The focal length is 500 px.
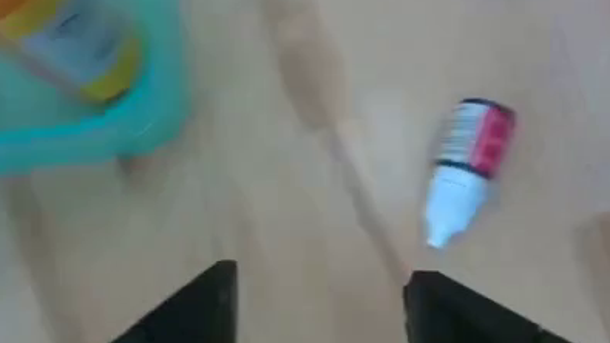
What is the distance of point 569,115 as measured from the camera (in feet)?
0.581

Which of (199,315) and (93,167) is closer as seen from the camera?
(199,315)

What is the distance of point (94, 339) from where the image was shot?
16.6 cm

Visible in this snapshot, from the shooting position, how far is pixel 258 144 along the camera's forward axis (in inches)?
6.91

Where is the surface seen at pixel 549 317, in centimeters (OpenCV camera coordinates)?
(8.1, 4.9, 16.8)

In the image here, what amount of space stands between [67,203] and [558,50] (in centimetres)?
18.1

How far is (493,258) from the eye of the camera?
17.0cm

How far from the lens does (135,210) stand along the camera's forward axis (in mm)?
172

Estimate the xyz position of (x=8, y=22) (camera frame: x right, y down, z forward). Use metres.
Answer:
(-0.068, -0.034, 0.112)

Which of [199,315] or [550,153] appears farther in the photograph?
[550,153]

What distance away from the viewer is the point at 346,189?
6.83 inches

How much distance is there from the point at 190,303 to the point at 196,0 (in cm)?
13.3

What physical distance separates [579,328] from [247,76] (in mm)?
142

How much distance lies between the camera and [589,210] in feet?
0.566

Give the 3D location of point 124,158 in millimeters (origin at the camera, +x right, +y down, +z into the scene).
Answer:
(-64, -5, 174)

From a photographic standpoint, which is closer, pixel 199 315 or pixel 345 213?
pixel 199 315

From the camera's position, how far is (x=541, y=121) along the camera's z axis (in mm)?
177

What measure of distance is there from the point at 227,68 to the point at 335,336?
100 mm

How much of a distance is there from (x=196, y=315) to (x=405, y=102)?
123 mm

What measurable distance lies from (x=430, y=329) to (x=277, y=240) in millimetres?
86

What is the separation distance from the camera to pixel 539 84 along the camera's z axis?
0.585ft
